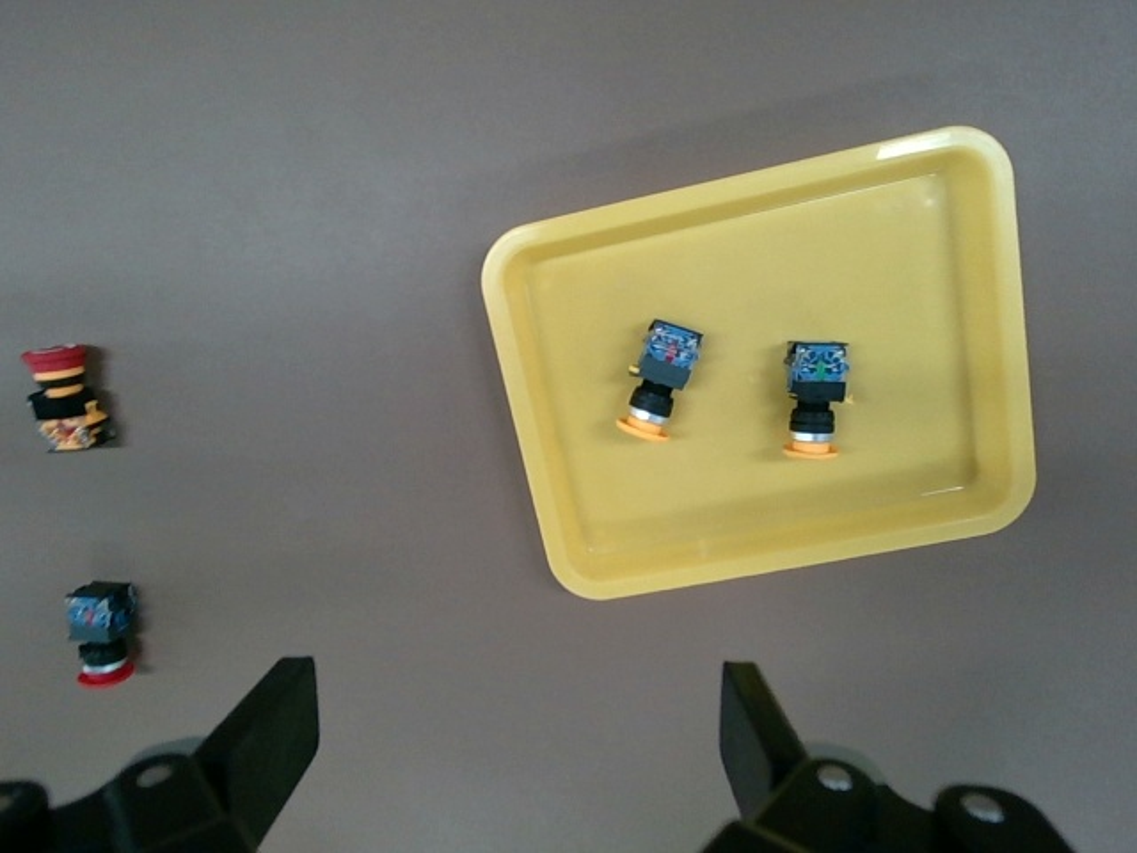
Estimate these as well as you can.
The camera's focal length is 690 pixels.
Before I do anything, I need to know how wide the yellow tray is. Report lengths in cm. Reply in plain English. Measured across, the yellow tray comes to 32.8 centimeters.
